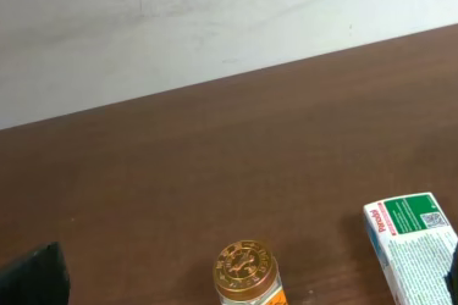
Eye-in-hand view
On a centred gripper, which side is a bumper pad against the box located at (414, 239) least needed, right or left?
Left
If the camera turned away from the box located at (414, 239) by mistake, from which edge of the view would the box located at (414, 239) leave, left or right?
Right
